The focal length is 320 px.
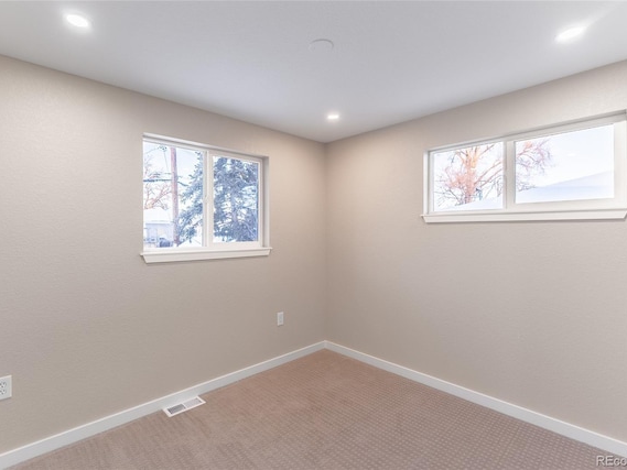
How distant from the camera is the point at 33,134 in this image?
1.94m

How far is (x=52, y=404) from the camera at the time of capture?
200 cm

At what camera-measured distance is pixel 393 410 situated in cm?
242

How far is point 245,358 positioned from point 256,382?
238mm

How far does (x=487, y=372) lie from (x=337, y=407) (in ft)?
3.86

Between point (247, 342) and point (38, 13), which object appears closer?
point (38, 13)

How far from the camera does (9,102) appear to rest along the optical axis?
1.86 m

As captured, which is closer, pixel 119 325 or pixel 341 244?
pixel 119 325

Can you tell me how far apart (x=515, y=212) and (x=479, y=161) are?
22.0 inches

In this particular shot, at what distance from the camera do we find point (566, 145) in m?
2.20

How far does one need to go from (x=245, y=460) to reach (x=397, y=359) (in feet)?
5.49

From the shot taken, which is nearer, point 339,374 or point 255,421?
point 255,421

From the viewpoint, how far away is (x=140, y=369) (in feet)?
7.73

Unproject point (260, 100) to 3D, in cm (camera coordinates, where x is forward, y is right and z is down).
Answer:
(249, -41, -103)

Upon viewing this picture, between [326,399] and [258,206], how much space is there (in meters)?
1.83

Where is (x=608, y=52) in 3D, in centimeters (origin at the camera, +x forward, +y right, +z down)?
(182, 166, -103)

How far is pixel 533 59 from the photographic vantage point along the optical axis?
6.25 feet

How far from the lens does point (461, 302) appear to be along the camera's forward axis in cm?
262

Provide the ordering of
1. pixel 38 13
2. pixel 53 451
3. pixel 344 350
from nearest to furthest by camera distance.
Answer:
pixel 38 13 → pixel 53 451 → pixel 344 350

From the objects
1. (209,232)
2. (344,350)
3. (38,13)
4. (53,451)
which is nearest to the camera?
(38,13)

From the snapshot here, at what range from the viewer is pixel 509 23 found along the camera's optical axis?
157cm

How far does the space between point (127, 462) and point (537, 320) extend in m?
2.74

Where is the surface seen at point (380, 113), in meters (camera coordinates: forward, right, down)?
(2.78, 0.58, -1.04)
